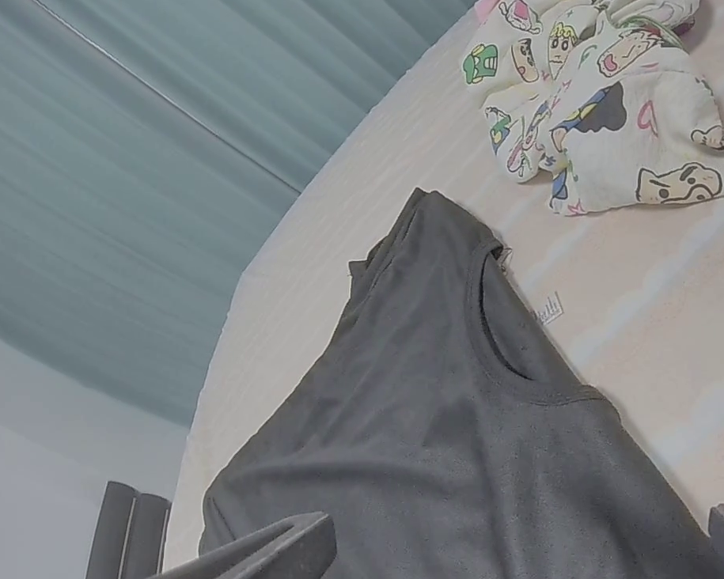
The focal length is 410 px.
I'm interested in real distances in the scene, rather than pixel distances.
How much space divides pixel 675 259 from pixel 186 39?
178.8 centimetres

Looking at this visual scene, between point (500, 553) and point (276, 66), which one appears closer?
point (500, 553)

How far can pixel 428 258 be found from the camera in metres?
0.364

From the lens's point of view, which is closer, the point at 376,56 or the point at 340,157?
the point at 340,157

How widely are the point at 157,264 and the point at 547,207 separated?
6.561 ft

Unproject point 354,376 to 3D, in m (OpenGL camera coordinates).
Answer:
(-0.008, -0.080, -0.390)

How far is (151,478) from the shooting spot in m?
2.159

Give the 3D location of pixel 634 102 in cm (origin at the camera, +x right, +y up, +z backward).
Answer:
(15.2, 11.6, -19.3)

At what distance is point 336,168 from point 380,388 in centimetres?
90.5

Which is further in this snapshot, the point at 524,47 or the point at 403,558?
the point at 524,47

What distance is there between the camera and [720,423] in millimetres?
116

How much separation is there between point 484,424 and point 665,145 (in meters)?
0.195

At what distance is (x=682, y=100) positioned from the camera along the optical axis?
0.175 meters

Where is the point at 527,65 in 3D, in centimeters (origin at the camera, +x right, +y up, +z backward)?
(15.3, 23.4, -36.7)

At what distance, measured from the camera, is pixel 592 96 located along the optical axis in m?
0.214

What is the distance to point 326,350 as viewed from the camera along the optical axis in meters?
0.479

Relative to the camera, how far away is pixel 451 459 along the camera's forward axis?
9.14 inches

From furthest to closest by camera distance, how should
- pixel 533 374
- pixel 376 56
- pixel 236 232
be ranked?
pixel 236 232
pixel 376 56
pixel 533 374

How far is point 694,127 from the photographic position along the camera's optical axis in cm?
17.1

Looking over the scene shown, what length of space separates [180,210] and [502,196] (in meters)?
1.755

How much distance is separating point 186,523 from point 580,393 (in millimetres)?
792

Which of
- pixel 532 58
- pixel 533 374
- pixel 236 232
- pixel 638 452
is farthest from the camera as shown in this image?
pixel 236 232

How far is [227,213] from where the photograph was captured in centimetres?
183.4
